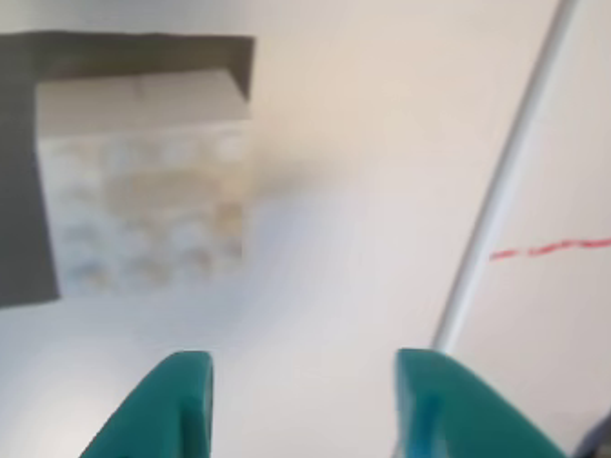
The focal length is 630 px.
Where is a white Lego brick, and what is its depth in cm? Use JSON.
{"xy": [142, 153], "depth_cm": 8.9}
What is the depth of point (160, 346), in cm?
14.1
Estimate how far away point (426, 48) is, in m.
0.12
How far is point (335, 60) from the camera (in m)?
0.11
